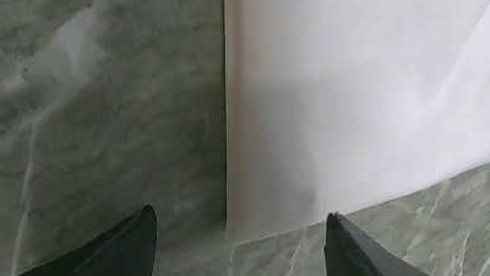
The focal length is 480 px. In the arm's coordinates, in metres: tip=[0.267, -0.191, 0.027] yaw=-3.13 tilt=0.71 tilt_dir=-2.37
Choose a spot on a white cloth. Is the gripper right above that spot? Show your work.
White cloth: pixel (435, 21)
Where the gripper would land: (213, 199)
Gap right in the image ≈ 0.083 m
Gap up in the image ≈ 0.055 m
Image right, in the arm's axes = (cos(yaw), sin(yaw)) = (cos(-3.13), sin(-3.13)) = (-1.000, -0.012)
Image up, in the arm's axes = (-sin(yaw), cos(yaw)) = (0.012, -1.000)
Move = gap right · image right + gap up · image up = 0.083 · (-1.000, -0.012) + 0.055 · (0.012, -1.000) = (-0.082, -0.056) m
Goal = tip + move = (0.267, -0.191) + (-0.082, -0.056) = (0.185, -0.247) m
Length of the move = √((-0.082)² + (-0.056)²) = 0.099 m
Lined up (within 0.02 m)? 0.099 ≥ 0.02, so no
